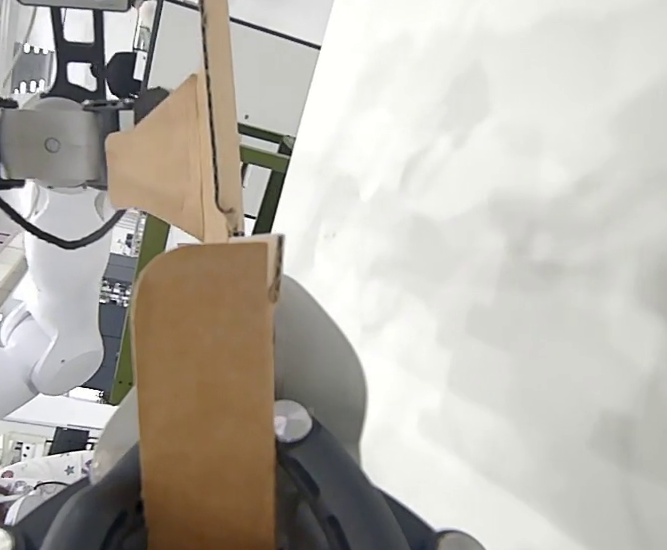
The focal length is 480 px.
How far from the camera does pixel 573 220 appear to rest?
0.246m

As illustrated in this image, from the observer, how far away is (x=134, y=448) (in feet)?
0.275

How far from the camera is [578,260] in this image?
24.0cm

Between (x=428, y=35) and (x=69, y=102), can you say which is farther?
(x=428, y=35)

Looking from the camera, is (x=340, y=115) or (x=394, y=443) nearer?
(x=394, y=443)

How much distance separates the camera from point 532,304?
0.260 meters

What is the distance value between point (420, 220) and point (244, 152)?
529mm

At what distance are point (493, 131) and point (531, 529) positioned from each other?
222 mm

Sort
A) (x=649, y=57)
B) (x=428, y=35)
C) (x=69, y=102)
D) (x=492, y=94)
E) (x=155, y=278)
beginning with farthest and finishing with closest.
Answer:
1. (x=428, y=35)
2. (x=492, y=94)
3. (x=69, y=102)
4. (x=649, y=57)
5. (x=155, y=278)

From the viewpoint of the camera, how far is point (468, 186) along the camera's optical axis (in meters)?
0.322

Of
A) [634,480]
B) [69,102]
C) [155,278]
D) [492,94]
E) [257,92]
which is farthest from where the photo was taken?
[257,92]

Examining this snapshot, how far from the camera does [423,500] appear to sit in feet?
1.004

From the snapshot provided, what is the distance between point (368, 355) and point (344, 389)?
291mm

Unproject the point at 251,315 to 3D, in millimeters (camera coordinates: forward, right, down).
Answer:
(78, -14, 6)

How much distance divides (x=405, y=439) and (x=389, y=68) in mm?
313

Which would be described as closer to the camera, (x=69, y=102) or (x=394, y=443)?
(x=69, y=102)

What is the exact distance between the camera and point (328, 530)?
7.4 centimetres

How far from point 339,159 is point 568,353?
0.329 metres

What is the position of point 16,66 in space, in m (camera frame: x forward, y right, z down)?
(5.442, -3.941, -2.666)

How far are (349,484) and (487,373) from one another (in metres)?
0.217

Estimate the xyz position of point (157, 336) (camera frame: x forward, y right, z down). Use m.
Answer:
(0.076, -0.029, 0.010)

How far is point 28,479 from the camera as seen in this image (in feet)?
2.621

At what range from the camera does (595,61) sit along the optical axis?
0.820ft
